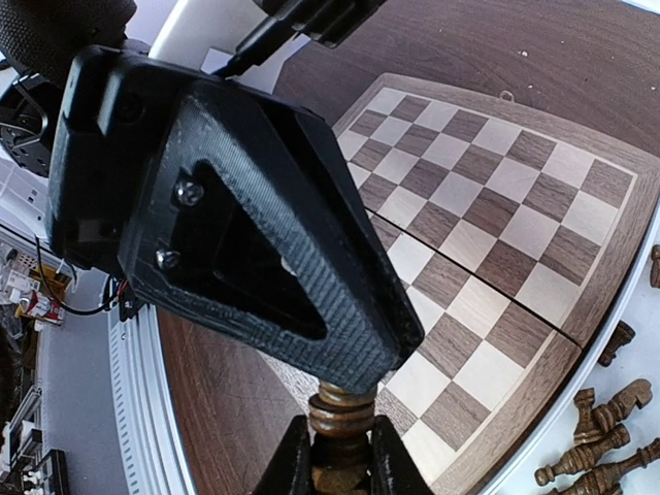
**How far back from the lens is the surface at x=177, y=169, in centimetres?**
7.8

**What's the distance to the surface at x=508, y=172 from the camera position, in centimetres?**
22.2

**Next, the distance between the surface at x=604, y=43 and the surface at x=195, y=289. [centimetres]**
41.2

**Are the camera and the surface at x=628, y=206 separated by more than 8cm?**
Yes

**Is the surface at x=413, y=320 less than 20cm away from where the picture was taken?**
Yes

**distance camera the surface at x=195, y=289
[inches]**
3.5

